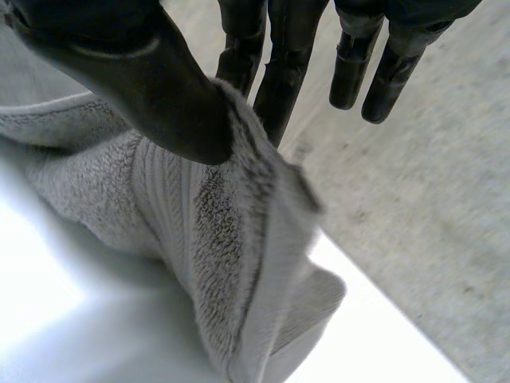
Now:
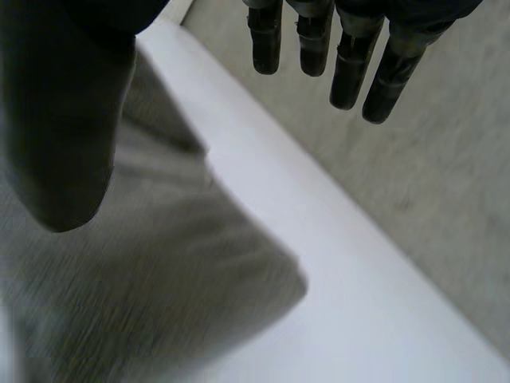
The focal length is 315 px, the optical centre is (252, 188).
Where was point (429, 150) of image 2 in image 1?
[380, 158]
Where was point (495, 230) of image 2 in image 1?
[450, 237]
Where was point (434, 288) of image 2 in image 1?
[395, 305]
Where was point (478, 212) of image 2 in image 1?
[432, 220]
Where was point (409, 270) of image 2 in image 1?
[367, 286]
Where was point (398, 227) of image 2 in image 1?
[355, 241]
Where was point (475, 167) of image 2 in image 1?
[425, 173]
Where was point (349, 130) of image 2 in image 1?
[300, 142]
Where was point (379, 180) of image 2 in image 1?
[333, 192]
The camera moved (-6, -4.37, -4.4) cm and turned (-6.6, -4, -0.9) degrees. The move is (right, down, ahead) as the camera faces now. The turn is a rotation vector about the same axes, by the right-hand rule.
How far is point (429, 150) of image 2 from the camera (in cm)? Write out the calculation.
In image 1: (380, 158)
Lens distortion: small
Corrected for the turn = (380, 158) rotated by (6.6, 4, 0.9) degrees = (410, 122)
Parallax in y = 122 - 150 = -28 px
Pixels from centre = 122 - 188 = -66 px
Depth = (focal length * move down - pixels from centre * move ahead) / parallax = (315 * (-4.37) - (-66) * (-4.4)) / (-28) = (-1376.55 - 290.4) / (-28) = -1666.95 / (-28) = 59.5 cm
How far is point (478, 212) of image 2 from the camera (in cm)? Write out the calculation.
In image 1: (432, 220)
Lens distortion: small
Corrected for the turn = (432, 220) rotated by (6.6, 4, 0.9) degrees = (461, 187)
Parallax in y = 187 - 212 = -25 px
Pixels from centre = 187 - 188 = -1 px
Depth = (focal length * move down - pixels from centre * move ahead) / parallax = (315 * (-4.37) - (-1) * (-4.4)) / (-25) = (-1376.55 - 4.4) / (-25) = -1380.95 / (-25) = 55.2 cm
